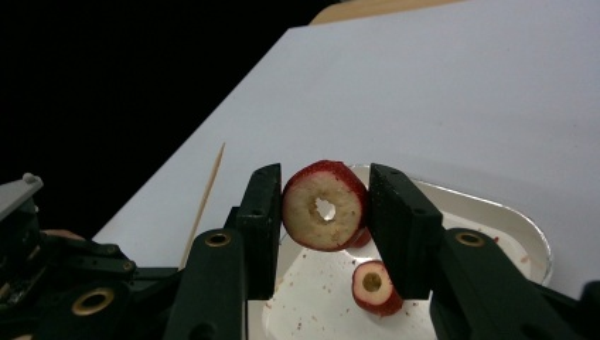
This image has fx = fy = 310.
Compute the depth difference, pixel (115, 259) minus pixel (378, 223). 12.6 cm
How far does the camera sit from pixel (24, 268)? 19.2 cm
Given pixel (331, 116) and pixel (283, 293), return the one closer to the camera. pixel (283, 293)
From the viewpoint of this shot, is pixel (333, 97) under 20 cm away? nope
